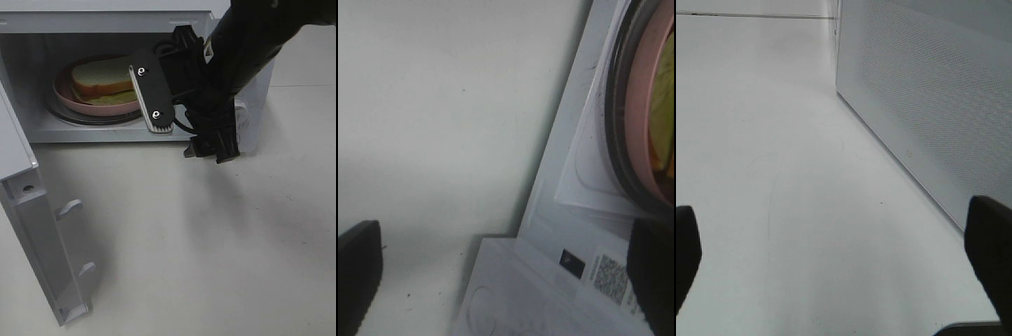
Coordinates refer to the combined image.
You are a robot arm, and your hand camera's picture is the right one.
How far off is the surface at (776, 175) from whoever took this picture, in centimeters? 43.6 cm
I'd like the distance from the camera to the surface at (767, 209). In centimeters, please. 40.4 cm
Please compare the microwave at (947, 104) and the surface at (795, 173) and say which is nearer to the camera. The microwave at (947, 104)
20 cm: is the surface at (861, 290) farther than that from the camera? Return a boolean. True
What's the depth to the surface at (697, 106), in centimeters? 50.5 cm
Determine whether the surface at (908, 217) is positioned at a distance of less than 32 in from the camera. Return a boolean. True
